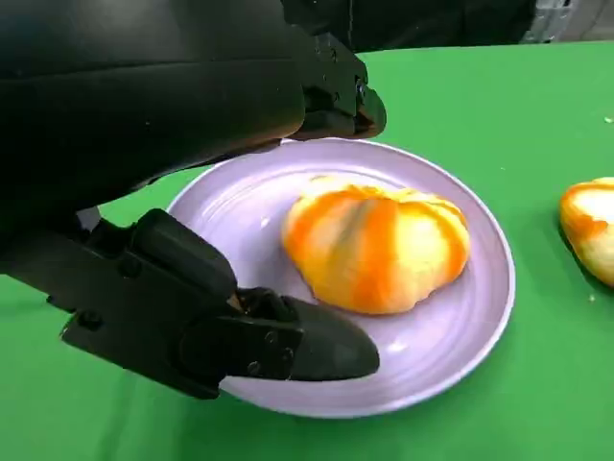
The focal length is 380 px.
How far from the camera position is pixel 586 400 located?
16.6cm

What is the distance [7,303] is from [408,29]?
746 millimetres

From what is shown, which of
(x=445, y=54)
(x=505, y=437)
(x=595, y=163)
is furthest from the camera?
(x=445, y=54)

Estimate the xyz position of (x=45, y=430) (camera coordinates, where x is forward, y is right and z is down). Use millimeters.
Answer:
(162, -116, 87)

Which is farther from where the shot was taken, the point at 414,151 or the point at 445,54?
the point at 445,54

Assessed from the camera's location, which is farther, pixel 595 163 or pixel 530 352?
pixel 595 163

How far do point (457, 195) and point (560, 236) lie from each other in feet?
0.239

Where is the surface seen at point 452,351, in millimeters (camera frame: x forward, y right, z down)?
(170, 63, 54)

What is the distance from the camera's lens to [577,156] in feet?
0.959

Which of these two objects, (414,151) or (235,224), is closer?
(235,224)

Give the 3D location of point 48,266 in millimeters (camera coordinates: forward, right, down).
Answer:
(73, -52, 7)

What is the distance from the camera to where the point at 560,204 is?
0.230 metres

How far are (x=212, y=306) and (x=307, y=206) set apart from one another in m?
0.115

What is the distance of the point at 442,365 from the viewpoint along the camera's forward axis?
164 millimetres

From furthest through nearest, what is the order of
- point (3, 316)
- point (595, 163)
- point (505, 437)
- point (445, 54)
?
1. point (445, 54)
2. point (595, 163)
3. point (3, 316)
4. point (505, 437)

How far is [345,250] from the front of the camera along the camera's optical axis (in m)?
0.176

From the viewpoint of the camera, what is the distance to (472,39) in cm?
72.6

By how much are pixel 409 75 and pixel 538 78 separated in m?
0.133

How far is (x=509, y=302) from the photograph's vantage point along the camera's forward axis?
0.560 ft

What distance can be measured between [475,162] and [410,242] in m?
0.150

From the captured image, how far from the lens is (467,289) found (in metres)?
0.195

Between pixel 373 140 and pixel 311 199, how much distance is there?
135 mm

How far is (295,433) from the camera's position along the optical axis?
0.160 m
